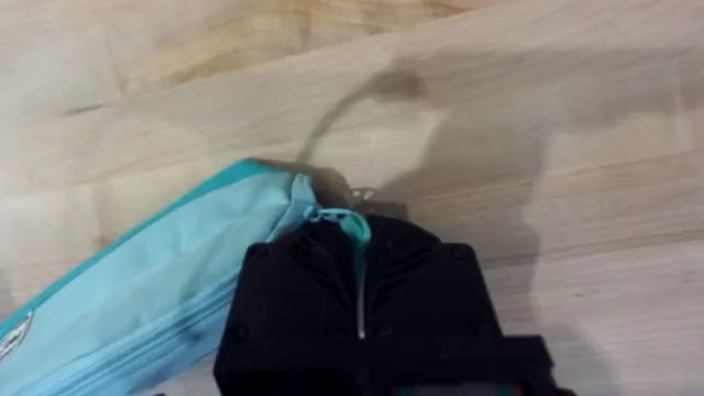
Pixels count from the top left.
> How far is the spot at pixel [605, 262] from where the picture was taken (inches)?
approx. 8.4 inches
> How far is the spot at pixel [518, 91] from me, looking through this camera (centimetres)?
approx. 20.9 centimetres
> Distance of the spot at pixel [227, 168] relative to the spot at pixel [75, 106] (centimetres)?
approx. 10.9 centimetres
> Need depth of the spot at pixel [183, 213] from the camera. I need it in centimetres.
approx. 21.0 centimetres
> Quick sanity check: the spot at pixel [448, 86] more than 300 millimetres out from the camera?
no
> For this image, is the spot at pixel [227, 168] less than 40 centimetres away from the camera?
yes
